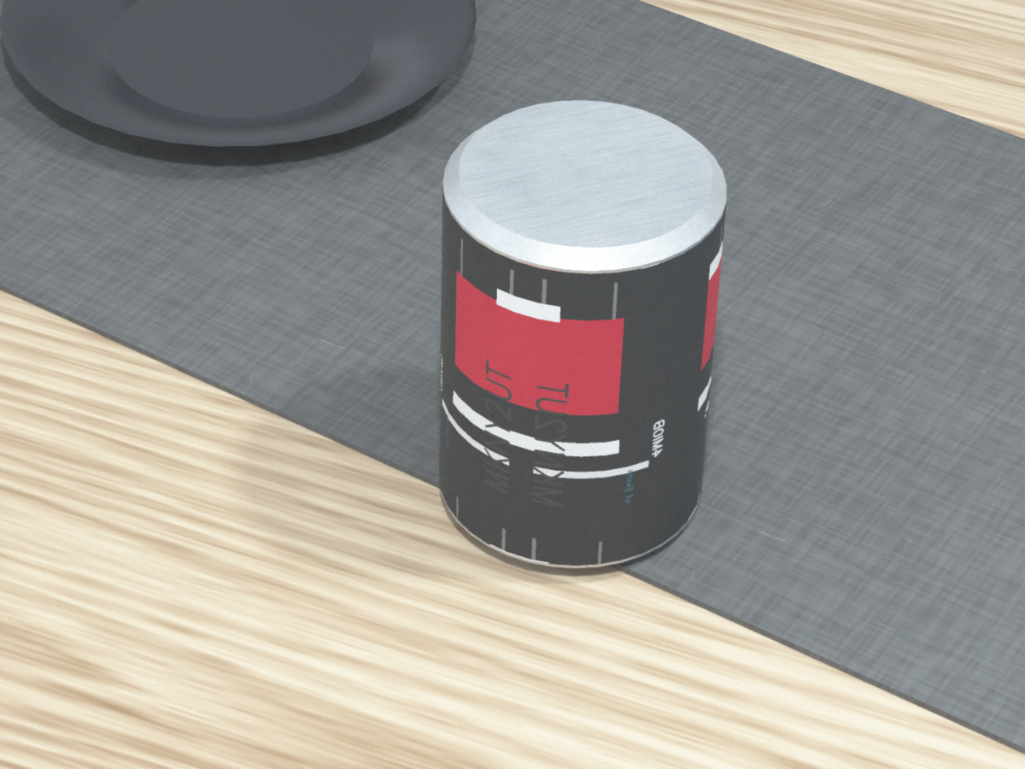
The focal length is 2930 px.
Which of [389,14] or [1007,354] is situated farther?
[389,14]

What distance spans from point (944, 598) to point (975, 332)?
0.391 feet

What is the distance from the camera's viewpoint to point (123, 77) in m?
0.98

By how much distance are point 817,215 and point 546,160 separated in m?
0.19

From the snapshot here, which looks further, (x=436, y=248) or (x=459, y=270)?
(x=436, y=248)

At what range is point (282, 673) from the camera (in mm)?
773

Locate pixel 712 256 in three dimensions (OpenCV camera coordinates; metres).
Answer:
(0.052, -0.033, 0.757)

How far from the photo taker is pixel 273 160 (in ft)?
3.12

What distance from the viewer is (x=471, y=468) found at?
0.79 metres

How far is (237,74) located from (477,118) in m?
0.08

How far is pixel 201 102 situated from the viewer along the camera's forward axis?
3.173ft

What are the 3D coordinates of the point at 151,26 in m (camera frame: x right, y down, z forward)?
(-0.123, -0.122, 1.002)

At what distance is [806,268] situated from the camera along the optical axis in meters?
0.91

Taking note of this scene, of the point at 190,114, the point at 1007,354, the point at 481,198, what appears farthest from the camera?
the point at 190,114

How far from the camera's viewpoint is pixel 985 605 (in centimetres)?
79.7

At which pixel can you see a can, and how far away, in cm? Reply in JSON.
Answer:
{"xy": [577, 331], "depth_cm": 74.6}

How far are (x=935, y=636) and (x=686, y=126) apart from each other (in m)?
0.24

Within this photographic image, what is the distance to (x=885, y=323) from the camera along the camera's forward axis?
2.927 feet
